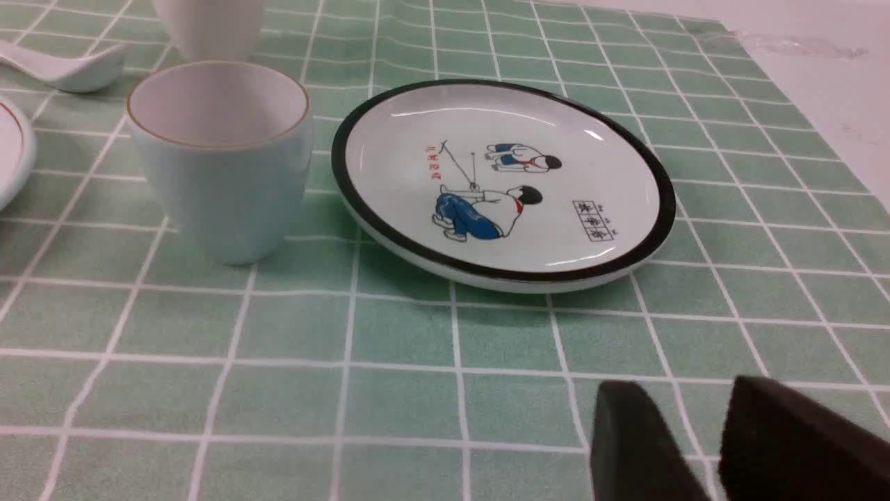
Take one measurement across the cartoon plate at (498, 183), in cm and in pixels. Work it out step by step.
True span ≈ 18.4 cm
Edges: (333, 144), (669, 229)
Span in the image = √((669 - 333)² + (229 - 144)²) = 347 px
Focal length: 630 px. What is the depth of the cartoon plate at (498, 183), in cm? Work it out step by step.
Distance from the camera = focal length × true span / span in the image = 630 × 18.4 / 347 = 33.4 cm
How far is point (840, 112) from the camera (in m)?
0.512
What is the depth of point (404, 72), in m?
0.464
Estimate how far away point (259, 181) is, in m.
0.256
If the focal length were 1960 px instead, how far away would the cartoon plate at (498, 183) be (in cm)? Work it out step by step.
Distance from the camera = focal length × true span / span in the image = 1960 × 18.4 / 347 = 103.9 cm
